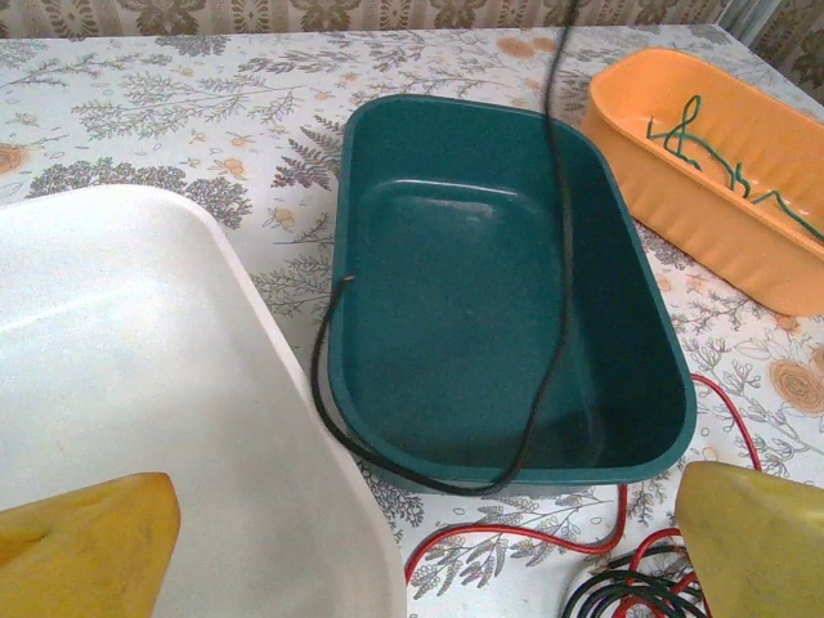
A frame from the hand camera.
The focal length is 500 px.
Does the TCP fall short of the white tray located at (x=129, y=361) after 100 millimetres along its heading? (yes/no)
yes
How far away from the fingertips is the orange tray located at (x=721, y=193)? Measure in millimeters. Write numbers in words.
three hundred seventeen millimetres
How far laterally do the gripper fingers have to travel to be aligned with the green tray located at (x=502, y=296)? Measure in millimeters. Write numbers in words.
fifty-two millimetres right
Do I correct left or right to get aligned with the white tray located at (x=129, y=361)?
left
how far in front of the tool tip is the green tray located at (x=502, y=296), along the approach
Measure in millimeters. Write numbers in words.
two hundred twenty millimetres
